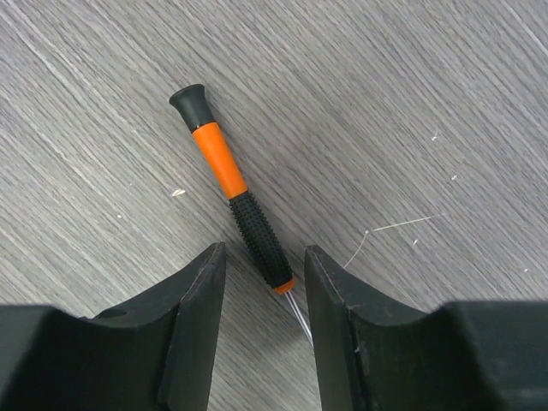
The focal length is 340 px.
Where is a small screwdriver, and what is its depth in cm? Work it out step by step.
Pixel: (189, 100)
Endpoints: (183, 88), (291, 289)
Size in the image = sqrt((291 - 183)**2 + (289 - 88)**2) = 228 px
Physical size ~ 9.4 cm
Depth = focal length * physical size / size in the image = 340 * 9.4 / 228 = 14.0 cm
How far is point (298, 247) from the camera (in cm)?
15.3
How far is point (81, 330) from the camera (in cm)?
4.0
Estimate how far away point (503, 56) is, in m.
0.15
